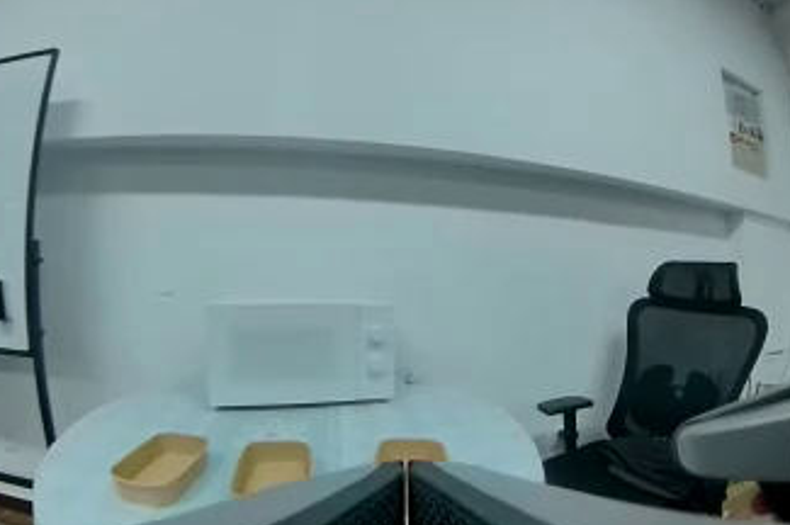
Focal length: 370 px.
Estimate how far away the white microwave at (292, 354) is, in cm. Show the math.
Actual size: about 44.5 cm
Edges: (207, 354), (395, 354)
Apparent size = 395 - 207 = 188 px
Depth = focal length * actual size / apparent size = 370 * 44.5 / 188 = 87.6 cm
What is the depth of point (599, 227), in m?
1.442
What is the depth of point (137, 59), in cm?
92.3
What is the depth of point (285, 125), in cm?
103.0
